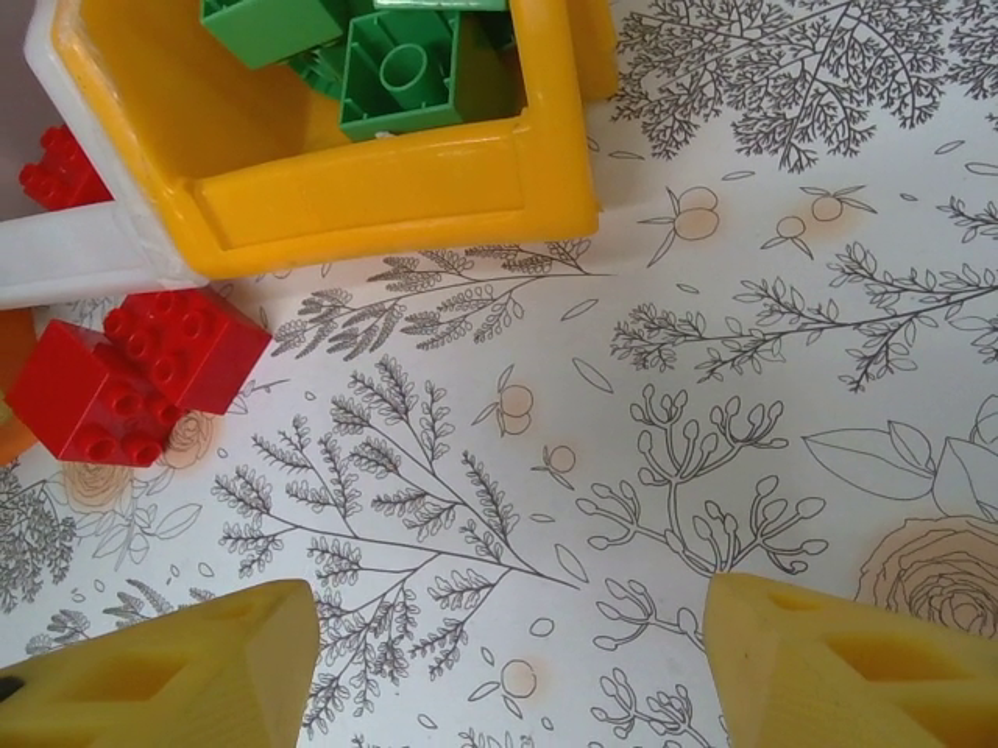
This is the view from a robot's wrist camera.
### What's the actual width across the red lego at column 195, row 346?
1.3 inches.

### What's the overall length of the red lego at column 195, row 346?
1.9 inches.

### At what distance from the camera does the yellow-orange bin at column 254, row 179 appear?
6.1 inches.

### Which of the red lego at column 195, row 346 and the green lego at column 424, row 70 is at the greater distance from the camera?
The red lego.

